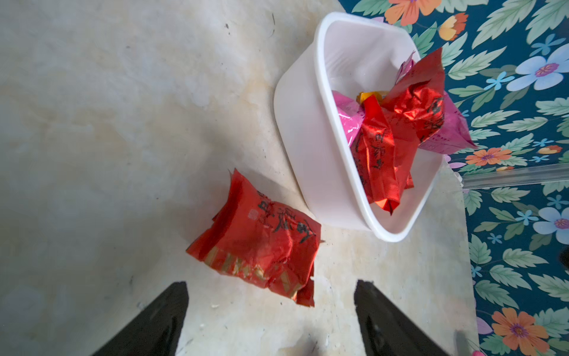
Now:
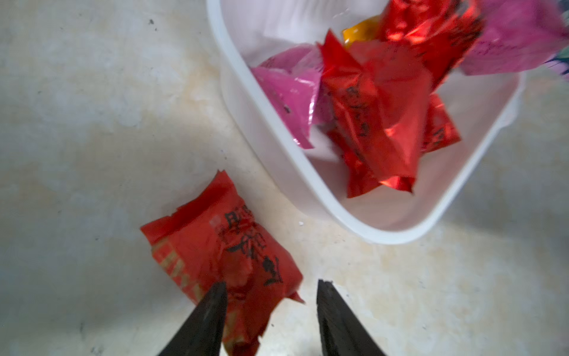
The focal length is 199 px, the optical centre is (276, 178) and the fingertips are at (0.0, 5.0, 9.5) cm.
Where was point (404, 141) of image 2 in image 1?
[400, 178]
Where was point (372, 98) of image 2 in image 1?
[390, 146]
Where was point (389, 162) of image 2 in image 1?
[387, 189]
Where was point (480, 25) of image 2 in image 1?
[441, 122]
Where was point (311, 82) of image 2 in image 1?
[355, 119]
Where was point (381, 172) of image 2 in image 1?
[379, 195]
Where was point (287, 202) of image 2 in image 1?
[302, 204]
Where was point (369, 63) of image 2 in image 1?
[387, 121]
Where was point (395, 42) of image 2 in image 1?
[398, 114]
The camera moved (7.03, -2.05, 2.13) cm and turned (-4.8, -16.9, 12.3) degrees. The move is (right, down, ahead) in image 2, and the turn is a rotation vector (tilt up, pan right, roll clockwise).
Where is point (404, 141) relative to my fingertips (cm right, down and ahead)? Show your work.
Match in image 1: (400, 178)
Lens distortion: small
Corrected for the turn = (400, 178) rotated by (4.8, 16.9, -12.3) degrees = (499, 117)
Shift in x = 499 − 404 = 95 px
Pixels from centre = 499 − 276 = 223 px
Depth = (focal length × move right − pixels from centre × move ahead) ÷ shift = (199 × 7.03 − 223 × 2.13) ÷ 95 = (1398.97 − 474.99) ÷ 95 = 923.98 ÷ 95 = 9.7 cm
Right of the camera = (x − centre x) × depth ÷ focal length = (404 − 276) × 9.7 ÷ 199 = 6.2 cm
Down from the camera = (y − centre y) × depth ÷ focal length = (141 − 178) × 9.7 ÷ 199 = -1.8 cm
Offset = (right, down, depth) − fingertips = (6.2, -1.8, 9.7) − (0.0, 5.0, 9.5) = (6.2, -6.8, 0.2) cm
Would the fingertips close on that exact spot? no
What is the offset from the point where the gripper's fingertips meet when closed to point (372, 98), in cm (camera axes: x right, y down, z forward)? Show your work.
Match in image 1: (390, 146)
Lens distortion: small
Corrected for the turn = (390, 146) rotated by (4.8, 16.9, -12.3) degrees = (476, 80)
Shift in x = 476 − 372 = 104 px
Pixels from centre = 476 − 276 = 200 px
Depth = (focal length × move right − pixels from centre × move ahead) ÷ shift = (199 × 7.03 − 200 × 2.13) ÷ 104 = (1398.97 − 426) ÷ 104 = 972.97 ÷ 104 = 9.4 cm
Right of the camera ≈ 4.6 cm
Down from the camera ≈ -3.5 cm
Offset = (right, down, depth) − fingertips = (4.6, -3.5, 9.4) − (0.0, 5.0, 9.5) = (4.6, -8.5, -0.1) cm
Would the fingertips close on that exact spot? no
